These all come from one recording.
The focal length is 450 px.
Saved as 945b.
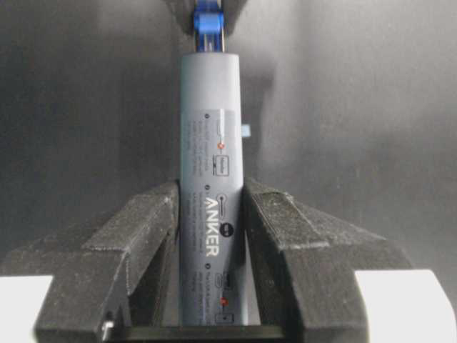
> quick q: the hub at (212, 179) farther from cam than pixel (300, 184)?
No.
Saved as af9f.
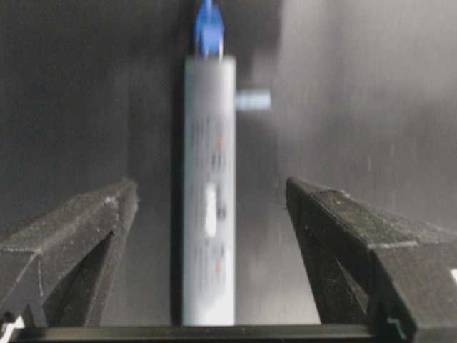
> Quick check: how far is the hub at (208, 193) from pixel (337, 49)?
102 mm.
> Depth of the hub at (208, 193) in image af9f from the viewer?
208 mm.
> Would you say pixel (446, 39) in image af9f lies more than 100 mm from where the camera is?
Yes.
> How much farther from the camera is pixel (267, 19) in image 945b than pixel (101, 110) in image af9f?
47 mm.
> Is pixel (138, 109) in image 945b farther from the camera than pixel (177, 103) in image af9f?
Yes.
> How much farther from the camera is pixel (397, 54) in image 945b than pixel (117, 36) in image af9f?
44 mm.
